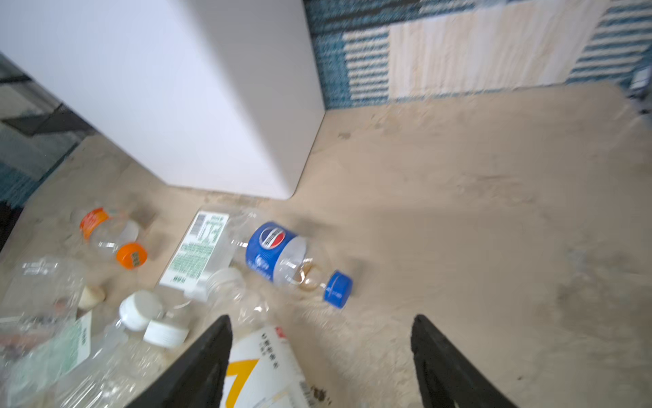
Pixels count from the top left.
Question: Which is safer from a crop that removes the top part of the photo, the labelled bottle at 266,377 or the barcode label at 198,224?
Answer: the labelled bottle

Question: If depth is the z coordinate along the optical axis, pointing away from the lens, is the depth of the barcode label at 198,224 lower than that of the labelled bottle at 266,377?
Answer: no

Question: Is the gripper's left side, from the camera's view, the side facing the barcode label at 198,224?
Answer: yes

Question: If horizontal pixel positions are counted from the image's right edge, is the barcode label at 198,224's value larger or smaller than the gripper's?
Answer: larger

